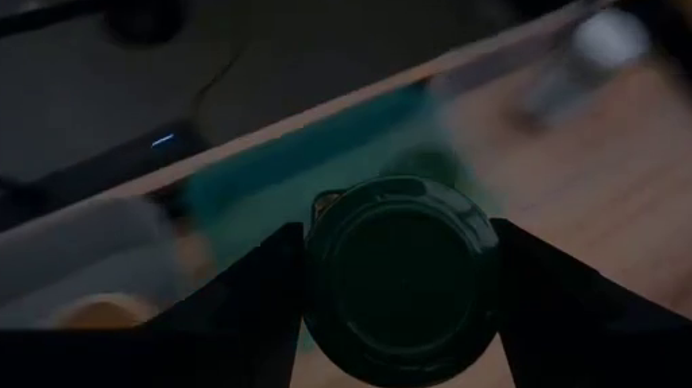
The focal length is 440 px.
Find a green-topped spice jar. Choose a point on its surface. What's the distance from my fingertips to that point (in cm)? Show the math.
Where the fingertips would meet: pixel (390, 246), depth ~ 11.0 cm
Green-topped spice jar: pixel (402, 276), depth ~ 9.2 cm
Ahead = object depth - fingertip depth = 9.2 - 11.0 = -1.8 cm
Right of the fingertips ~ 0.1 cm
Down from the fingertips ~ 0.4 cm
Straight-line distance = sqrt(ahead**2 + right**2 + down**2) = sqrt((-1.8)**2 + 0.1**2 + 0.4**2) = 1.8 cm
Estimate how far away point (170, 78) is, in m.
1.346
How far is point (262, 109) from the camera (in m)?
1.369
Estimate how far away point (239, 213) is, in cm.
34.1
